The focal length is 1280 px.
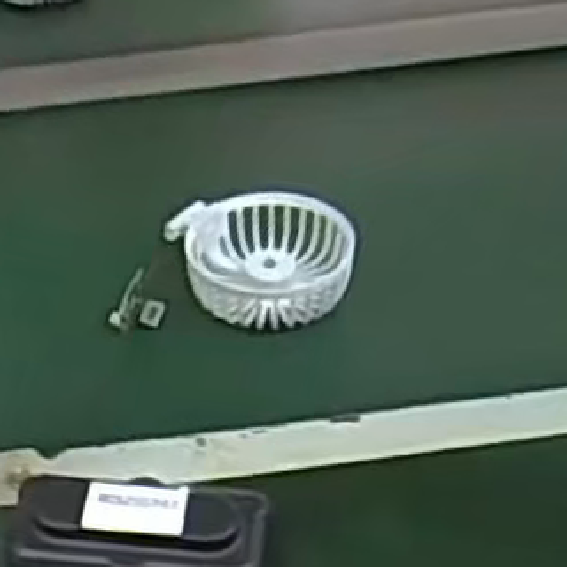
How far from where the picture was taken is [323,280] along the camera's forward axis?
27.16 inches

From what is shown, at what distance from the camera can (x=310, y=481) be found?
0.57m

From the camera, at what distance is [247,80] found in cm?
91.4

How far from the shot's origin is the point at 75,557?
50.3 centimetres

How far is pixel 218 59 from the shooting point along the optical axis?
91.9cm

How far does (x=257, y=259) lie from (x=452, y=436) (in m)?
0.17

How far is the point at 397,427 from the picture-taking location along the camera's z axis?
1.954 feet

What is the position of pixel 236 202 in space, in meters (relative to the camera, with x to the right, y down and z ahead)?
(-0.027, -0.045, 0.732)

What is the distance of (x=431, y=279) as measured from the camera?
806 millimetres

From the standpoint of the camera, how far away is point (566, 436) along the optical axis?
0.59 metres

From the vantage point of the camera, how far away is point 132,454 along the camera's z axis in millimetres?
586

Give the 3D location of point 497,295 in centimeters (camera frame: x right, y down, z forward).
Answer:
(12.9, 0.8, 80.3)

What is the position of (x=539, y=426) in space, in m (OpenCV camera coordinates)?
(0.115, 0.065, 0.593)
